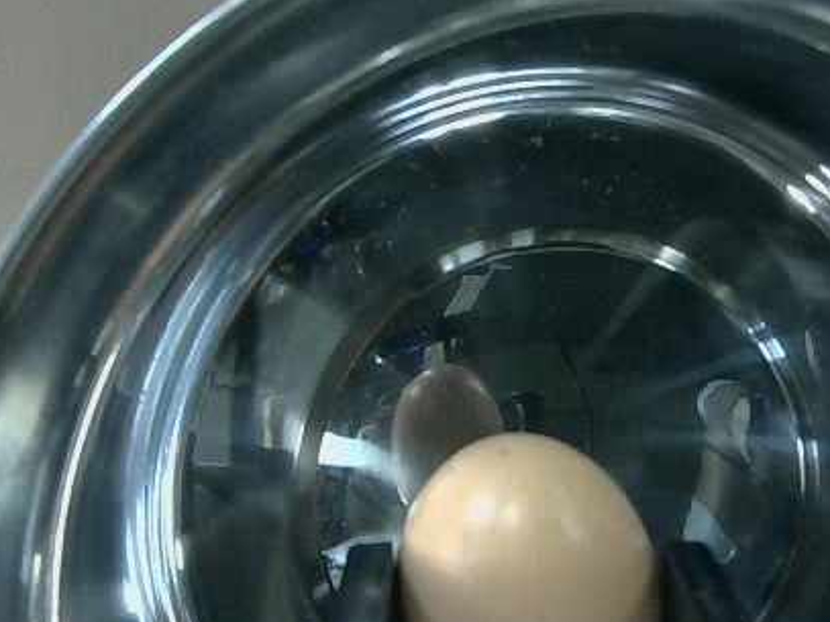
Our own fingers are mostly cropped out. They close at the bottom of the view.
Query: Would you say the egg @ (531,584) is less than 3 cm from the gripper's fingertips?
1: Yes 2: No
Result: 1
